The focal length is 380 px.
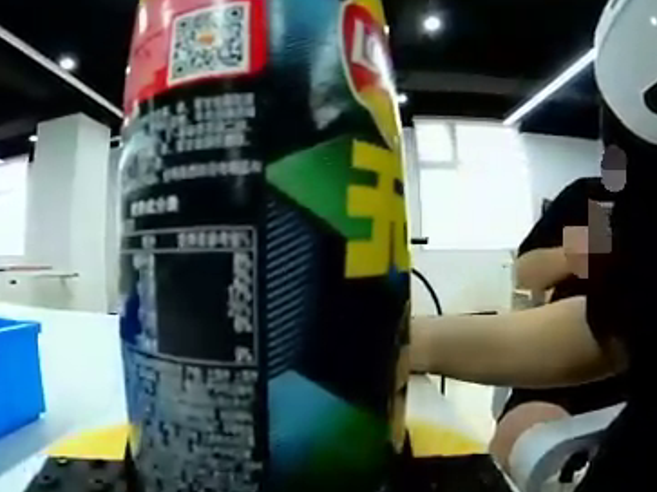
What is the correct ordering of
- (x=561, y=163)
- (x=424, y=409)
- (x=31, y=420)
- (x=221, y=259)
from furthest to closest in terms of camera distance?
(x=561, y=163)
(x=424, y=409)
(x=31, y=420)
(x=221, y=259)

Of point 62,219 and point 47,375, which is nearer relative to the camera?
point 47,375

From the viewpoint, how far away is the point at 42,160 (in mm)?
3406

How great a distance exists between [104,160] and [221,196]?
4814 mm

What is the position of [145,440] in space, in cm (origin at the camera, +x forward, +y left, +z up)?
(5.7, 3.2, -3.6)

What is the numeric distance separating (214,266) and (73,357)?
443 mm

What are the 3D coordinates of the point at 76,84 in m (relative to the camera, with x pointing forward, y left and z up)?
(2.969, 2.463, 1.659)

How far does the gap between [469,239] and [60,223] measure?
4.693 metres

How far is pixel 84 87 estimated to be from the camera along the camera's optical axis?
3.100 metres

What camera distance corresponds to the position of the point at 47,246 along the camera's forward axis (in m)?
3.294

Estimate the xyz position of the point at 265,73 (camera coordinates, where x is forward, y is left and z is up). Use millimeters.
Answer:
(54, 9, 27)

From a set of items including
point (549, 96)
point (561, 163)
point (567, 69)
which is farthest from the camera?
point (561, 163)

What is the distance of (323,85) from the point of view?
5.7 cm

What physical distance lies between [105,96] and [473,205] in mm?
4567

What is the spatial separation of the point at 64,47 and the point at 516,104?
5.145 metres

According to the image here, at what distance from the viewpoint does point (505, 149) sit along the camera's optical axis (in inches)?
181.64

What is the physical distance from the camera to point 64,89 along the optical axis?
10.364ft

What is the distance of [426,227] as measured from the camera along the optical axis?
4.491m

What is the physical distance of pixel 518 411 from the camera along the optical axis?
0.441 meters

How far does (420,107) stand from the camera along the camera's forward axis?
4.569 meters

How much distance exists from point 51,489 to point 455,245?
4.682 meters

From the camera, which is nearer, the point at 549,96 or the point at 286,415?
the point at 286,415

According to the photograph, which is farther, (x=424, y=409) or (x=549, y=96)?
(x=549, y=96)
